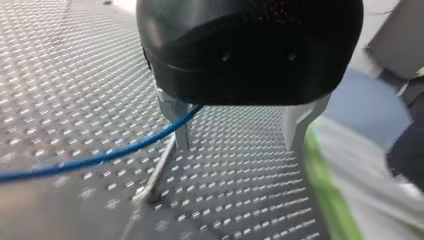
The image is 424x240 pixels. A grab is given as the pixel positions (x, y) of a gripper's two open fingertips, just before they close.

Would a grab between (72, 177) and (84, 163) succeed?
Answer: No

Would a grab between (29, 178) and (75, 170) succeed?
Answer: No

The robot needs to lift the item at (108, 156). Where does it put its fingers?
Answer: [[67, 148], [95, 193]]

